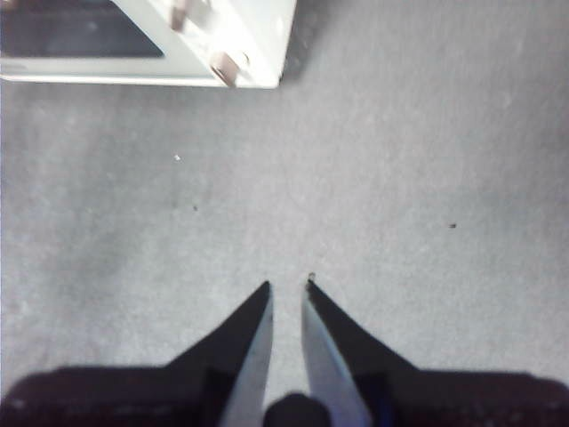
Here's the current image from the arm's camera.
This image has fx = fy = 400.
What is the distance between the camera and the bare table near (400,223), in cm? Roughly is fine.
36 cm
Give me the range from the camera to the spot at (87,37). Report lengths in cm. Roughly is fine.
37 cm
Camera distance of the spot at (346,322), in cm? Roughly is fine.
10 cm
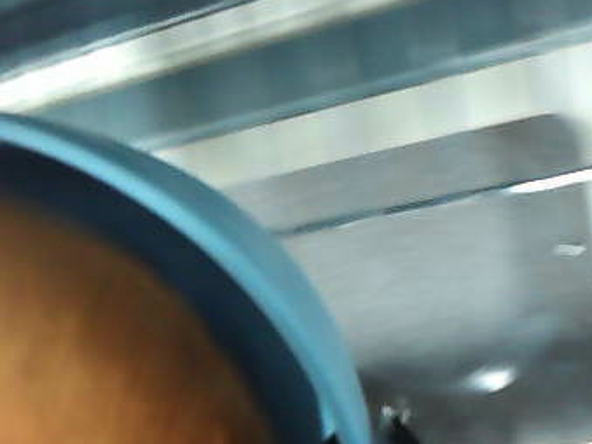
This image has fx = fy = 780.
What is the distance between the camera and the bowl near (240,247), in cm? Roughly is fine.
10 cm
Give me the range from the camera to the potato near (34,397). Report lengths in cm. Roughly is fine.
12 cm
Camera distance of the spot at (49,18), in cm? Roughly is fine.
31 cm
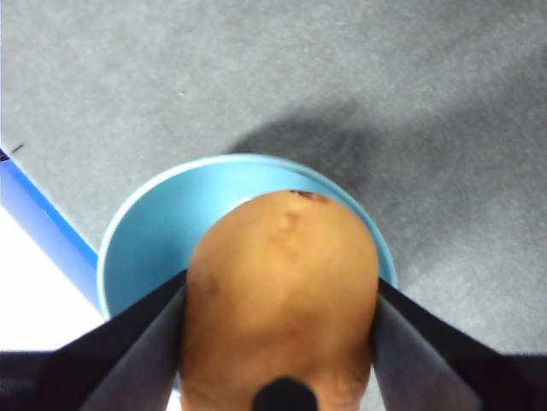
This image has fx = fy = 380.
What is the distance between the camera and the spot at (207,133), in cm? Roughly is fine.
19 cm
Give me the range from the camera to the potato near (282,292). Report lengths in cm. Roughly is fine.
9 cm
Camera distance of the blue strip near (43,223), in cm? Roughly is fine.
21 cm
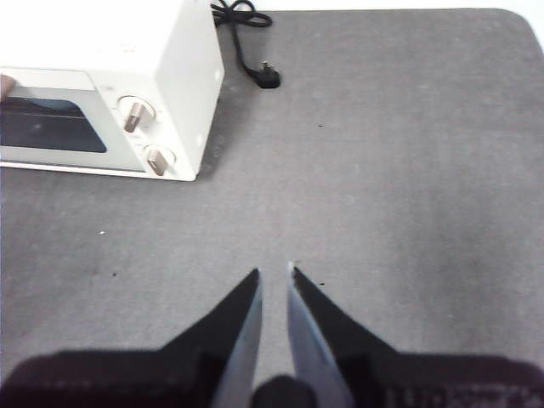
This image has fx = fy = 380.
What is the distance between the camera and the oven near (191,76), in cm? Roughly is fine.
44 cm
Give me the range from the camera to the spot at (250,294). Report lengths in cm. Roughly is fine.
11 cm
Camera distance of the spot at (381,261), in cm? Roughly is fine.
46 cm
